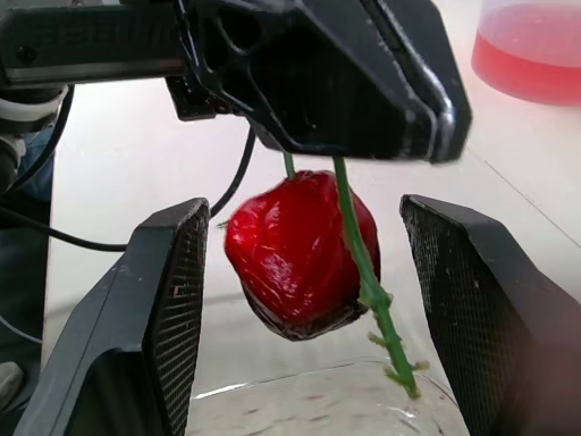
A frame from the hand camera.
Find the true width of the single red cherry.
2.1 cm

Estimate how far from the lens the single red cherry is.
7.9 cm

